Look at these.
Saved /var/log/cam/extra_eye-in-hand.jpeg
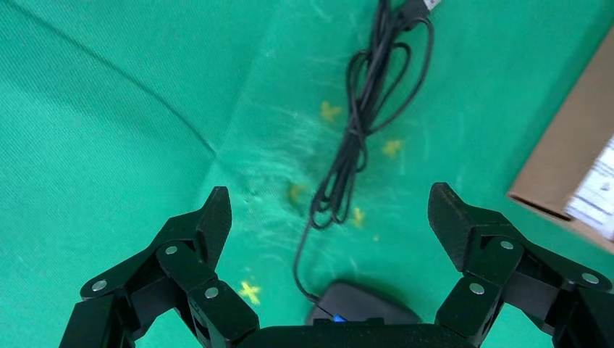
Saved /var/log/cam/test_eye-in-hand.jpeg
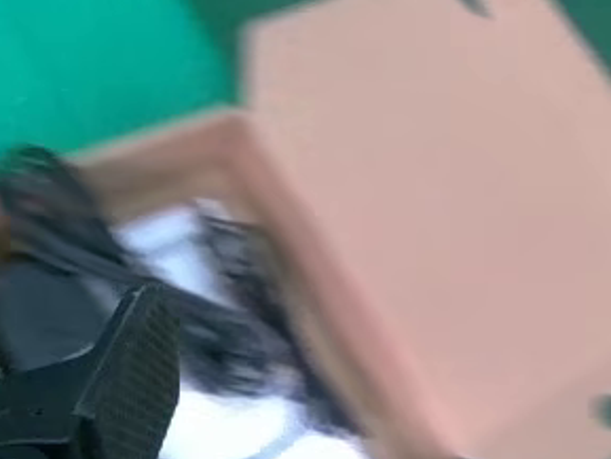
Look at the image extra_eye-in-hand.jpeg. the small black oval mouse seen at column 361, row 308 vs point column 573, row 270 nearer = Point column 573, row 270.
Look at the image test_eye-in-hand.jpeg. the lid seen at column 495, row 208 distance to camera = 0.546 metres.
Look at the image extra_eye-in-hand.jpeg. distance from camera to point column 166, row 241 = 0.104 metres.
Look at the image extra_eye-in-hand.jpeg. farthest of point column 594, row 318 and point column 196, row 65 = Point column 196, row 65.
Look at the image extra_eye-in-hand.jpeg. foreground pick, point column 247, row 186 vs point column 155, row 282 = Point column 155, row 282.
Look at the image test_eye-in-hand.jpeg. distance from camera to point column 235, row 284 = 0.552 metres.
